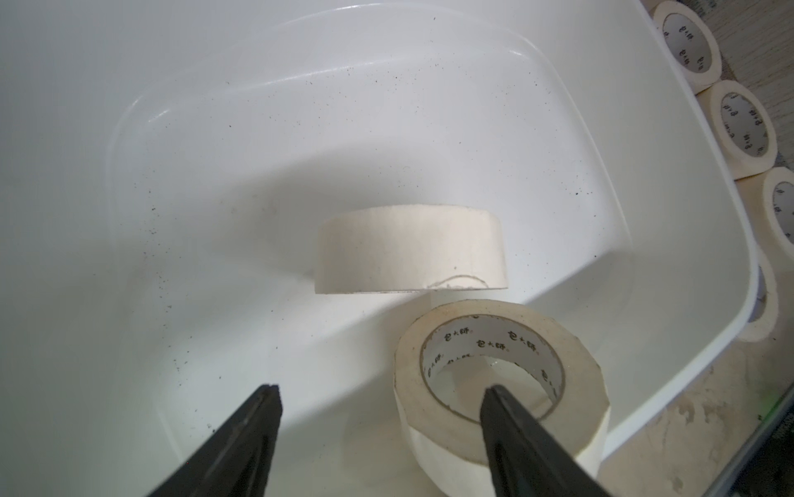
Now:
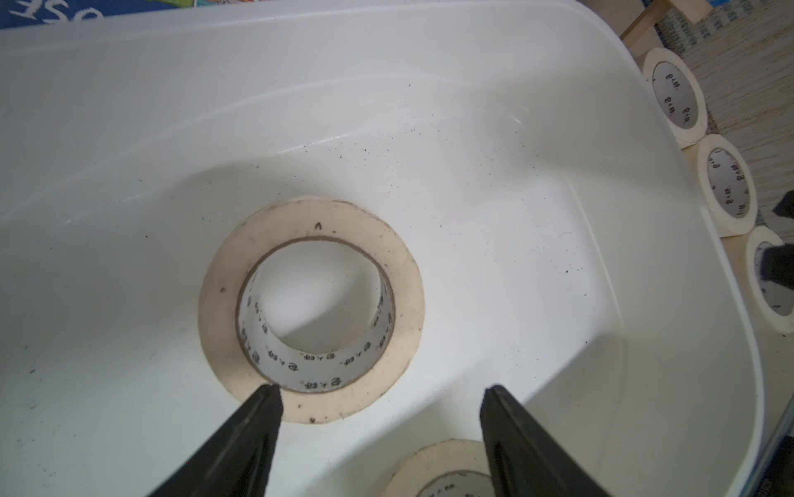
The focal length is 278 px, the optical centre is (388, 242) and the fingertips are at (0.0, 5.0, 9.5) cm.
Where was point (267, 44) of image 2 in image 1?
out of view
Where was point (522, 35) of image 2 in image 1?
out of view
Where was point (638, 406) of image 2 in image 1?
[642, 304]
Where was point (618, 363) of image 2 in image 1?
[625, 275]
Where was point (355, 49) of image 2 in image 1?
out of view
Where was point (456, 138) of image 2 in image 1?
[475, 74]
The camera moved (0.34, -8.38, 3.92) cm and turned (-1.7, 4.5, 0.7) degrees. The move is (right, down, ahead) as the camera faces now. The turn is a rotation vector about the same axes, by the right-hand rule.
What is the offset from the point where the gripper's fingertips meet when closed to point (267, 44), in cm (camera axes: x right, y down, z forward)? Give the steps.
Same point in image 1: out of view, so can't triangulate
Depth by eye: about 12.4 cm
Right of the camera: about -5.4 cm
Down from the camera: about -8.3 cm
Offset = (right, down, depth) - fingertips = (-5.4, -8.3, 12.4) - (0.0, 5.0, 9.5) = (-5.4, -13.3, 2.9) cm
Between the fingers? no
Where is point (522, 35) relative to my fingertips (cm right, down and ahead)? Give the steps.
Same point in image 1: out of view, so can't triangulate
Depth by eye: about 18.1 cm
Right of the camera: about 8.7 cm
Down from the camera: about -12.6 cm
Offset = (right, down, depth) - fingertips = (8.7, -12.6, 18.1) - (0.0, 5.0, 9.5) = (8.7, -17.6, 8.6) cm
Between the fingers? no
